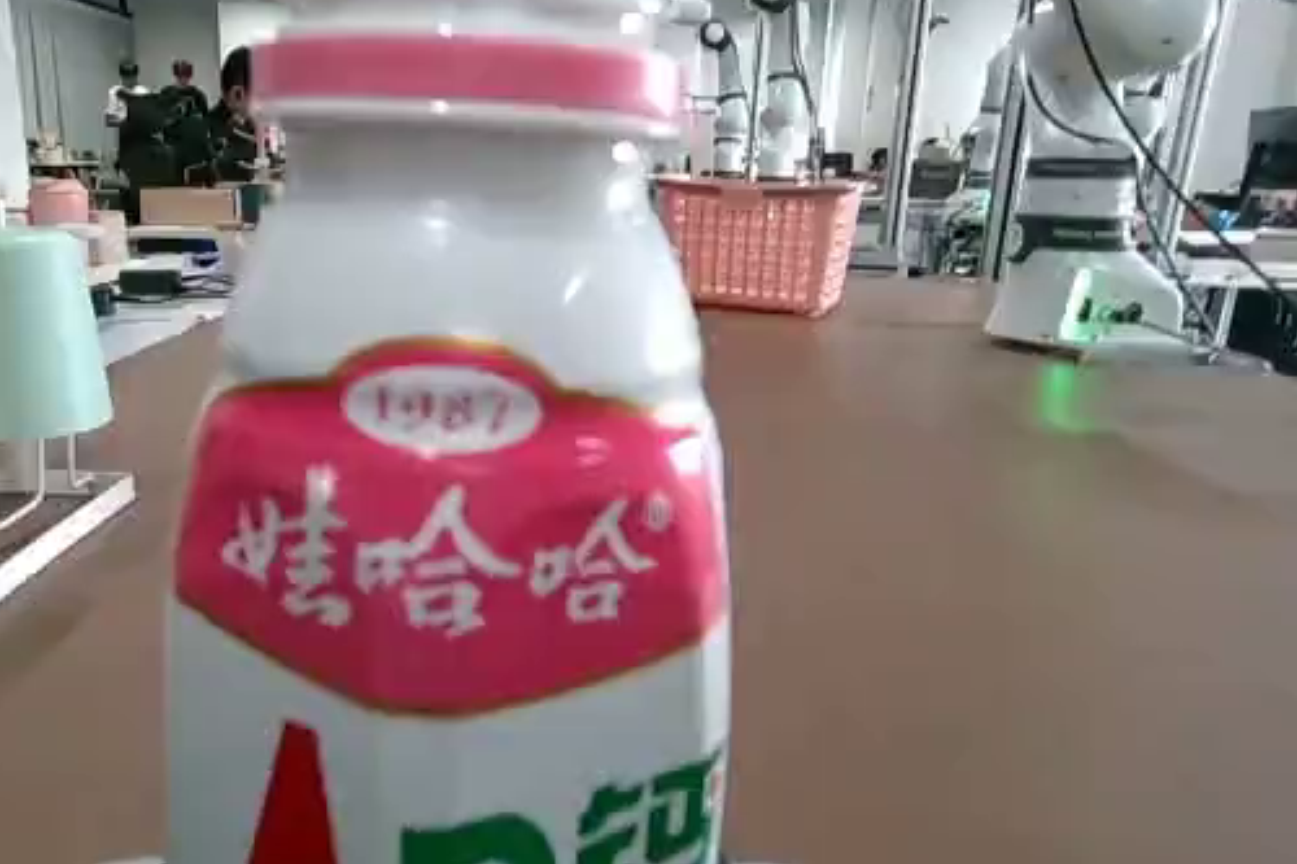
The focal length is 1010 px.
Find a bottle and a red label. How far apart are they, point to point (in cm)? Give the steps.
Bottle: at (447, 613), depth ≈ 7.3 cm
Red label: at (442, 530), depth ≈ 7.3 cm
Difference across the image ≈ 0.6 cm
Depth difference = 7.3 − 7.3 = 0.0 cm
Straight-line distance = √(difference across the image² + depth difference²) = √(0.6² + 0.0²) = 0.6 cm
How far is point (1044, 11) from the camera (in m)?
1.064
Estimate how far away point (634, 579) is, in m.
0.080
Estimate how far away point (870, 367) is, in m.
1.009
